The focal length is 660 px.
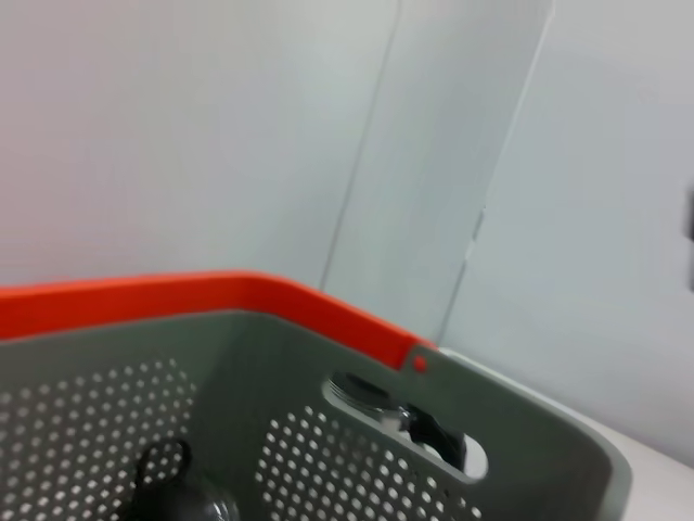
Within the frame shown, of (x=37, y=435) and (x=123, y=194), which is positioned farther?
(x=123, y=194)

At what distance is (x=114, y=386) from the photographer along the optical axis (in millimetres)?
371

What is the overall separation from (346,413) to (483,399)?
9.2 centimetres

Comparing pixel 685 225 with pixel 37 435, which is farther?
pixel 685 225

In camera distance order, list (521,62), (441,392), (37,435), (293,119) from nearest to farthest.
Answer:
(37,435), (441,392), (293,119), (521,62)

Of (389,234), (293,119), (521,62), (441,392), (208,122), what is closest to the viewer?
(441,392)

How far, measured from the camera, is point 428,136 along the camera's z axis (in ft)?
2.385

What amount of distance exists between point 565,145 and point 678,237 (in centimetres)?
18.3

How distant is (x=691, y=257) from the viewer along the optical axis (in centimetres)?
83.3

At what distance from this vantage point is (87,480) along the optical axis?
0.380 meters

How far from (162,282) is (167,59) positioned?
0.137 metres

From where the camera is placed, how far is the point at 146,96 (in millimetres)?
398

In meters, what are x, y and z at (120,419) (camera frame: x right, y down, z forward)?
(-0.126, 0.089, 0.384)

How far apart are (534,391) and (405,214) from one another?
0.368m

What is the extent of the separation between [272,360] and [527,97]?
24.91 inches

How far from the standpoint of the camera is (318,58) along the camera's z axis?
1.694 feet

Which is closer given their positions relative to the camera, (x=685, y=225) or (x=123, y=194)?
(x=123, y=194)

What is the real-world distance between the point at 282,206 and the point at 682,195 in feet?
1.802

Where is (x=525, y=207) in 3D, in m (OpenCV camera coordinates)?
(0.260, -0.081, 0.932)

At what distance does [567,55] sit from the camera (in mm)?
877

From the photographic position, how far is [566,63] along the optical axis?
87.9 cm

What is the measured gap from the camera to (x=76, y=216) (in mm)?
393

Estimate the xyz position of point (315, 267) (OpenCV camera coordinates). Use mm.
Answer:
(-24, 2, 638)
